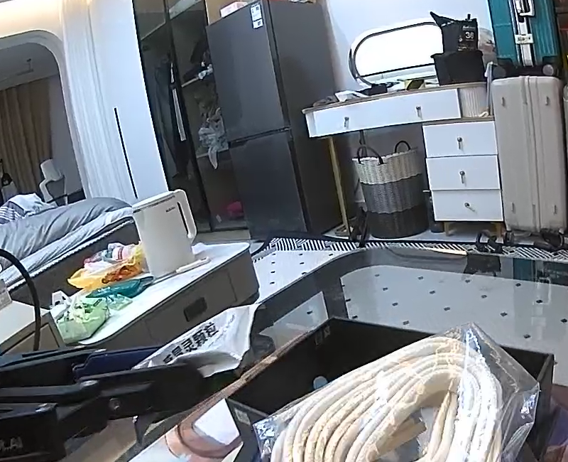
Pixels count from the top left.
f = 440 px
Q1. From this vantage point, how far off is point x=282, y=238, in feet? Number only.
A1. 8.7

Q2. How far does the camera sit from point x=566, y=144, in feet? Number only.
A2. 5.1

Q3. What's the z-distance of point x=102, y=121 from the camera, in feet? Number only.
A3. 11.6

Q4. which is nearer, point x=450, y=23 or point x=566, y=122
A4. point x=566, y=122

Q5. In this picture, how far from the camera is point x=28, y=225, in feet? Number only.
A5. 7.0

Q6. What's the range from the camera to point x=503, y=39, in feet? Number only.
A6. 5.2

